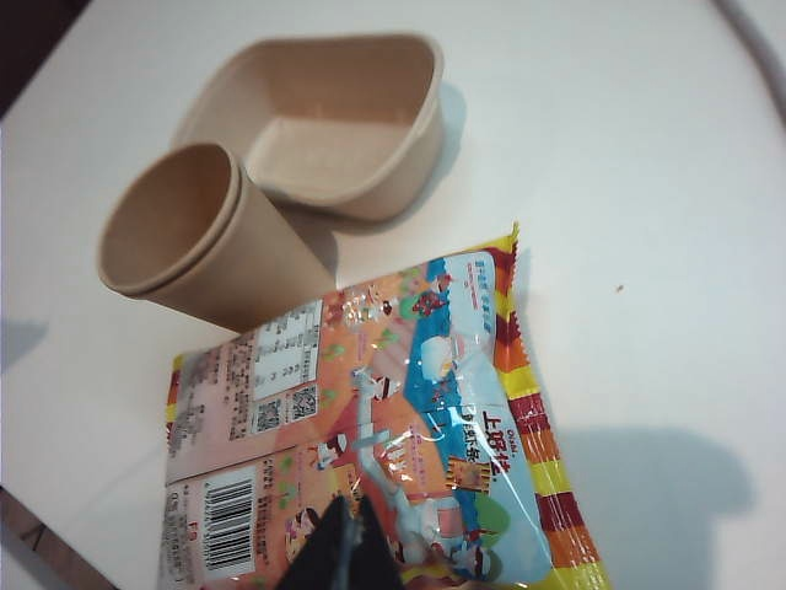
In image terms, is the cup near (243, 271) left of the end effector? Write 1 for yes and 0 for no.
1
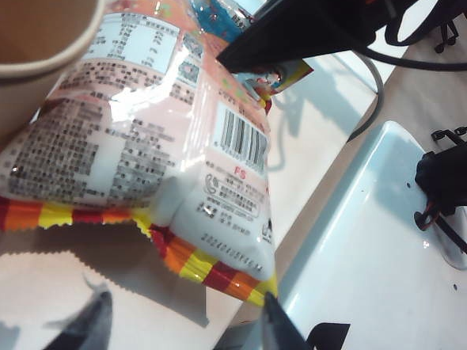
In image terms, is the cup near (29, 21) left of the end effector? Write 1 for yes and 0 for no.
1
